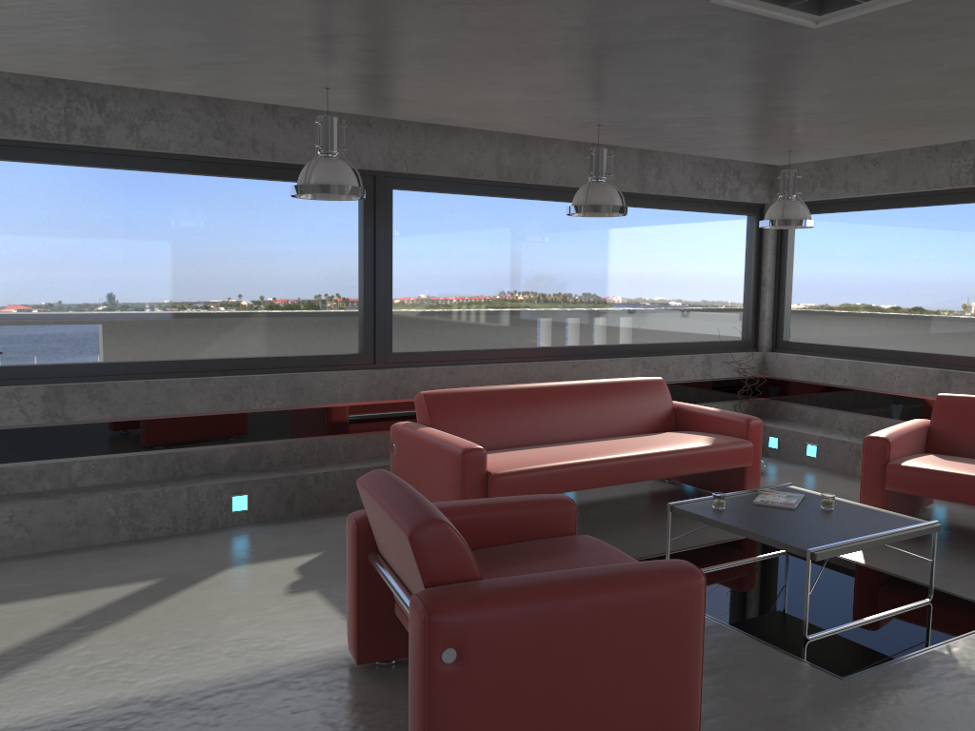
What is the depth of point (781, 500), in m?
4.832
